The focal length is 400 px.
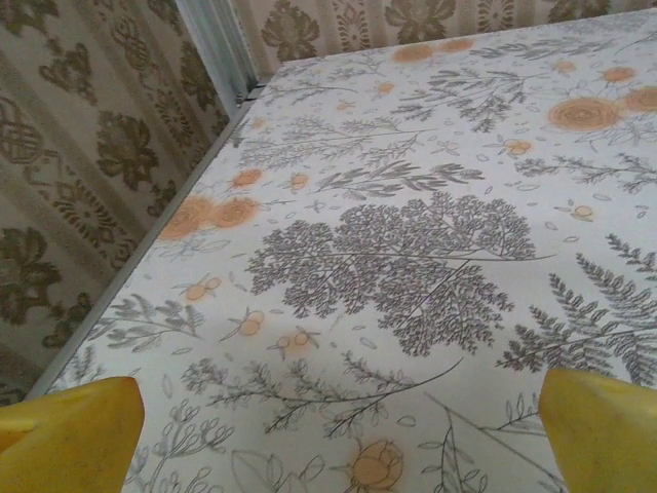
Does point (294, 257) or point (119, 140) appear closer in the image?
point (294, 257)

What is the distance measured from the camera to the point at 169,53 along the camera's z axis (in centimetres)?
39.7

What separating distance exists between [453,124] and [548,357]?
0.600 ft

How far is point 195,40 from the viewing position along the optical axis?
42.6 cm

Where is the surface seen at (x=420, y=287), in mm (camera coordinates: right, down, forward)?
(44, 20, 198)

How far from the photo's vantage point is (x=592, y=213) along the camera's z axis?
0.665 feet

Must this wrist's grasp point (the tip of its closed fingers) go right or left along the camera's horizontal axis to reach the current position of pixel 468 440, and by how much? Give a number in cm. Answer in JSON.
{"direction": "right", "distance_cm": 4.9}

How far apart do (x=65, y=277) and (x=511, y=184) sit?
32.0cm

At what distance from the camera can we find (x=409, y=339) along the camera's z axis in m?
0.18

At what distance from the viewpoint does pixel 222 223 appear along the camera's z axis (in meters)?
0.27

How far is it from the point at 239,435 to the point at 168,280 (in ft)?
0.38

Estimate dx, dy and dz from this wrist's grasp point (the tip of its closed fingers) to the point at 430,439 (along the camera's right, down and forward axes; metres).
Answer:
(0.035, 0.038, 0.056)

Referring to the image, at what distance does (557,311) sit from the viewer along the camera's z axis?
0.17m

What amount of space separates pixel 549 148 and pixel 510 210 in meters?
0.06

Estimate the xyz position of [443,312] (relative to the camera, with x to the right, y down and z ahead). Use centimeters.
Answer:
(5.2, 3.0, 18.5)

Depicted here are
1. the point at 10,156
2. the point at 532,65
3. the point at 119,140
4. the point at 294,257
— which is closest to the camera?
the point at 294,257

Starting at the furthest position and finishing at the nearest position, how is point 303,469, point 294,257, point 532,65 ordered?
1. point 532,65
2. point 294,257
3. point 303,469

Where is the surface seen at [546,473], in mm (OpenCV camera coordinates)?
(72, 77, 133)

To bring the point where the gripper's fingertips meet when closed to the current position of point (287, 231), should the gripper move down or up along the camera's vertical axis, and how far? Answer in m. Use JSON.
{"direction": "up", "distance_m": 0.044}

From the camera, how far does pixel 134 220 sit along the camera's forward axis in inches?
14.20

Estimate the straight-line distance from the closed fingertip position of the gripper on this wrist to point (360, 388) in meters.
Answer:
0.08

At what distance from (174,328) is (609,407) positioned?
201 millimetres

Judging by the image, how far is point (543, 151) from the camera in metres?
0.24

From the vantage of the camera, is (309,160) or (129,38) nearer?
(309,160)

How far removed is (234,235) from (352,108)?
157 millimetres

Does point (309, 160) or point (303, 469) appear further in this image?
point (309, 160)

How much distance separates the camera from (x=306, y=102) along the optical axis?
14.43 inches
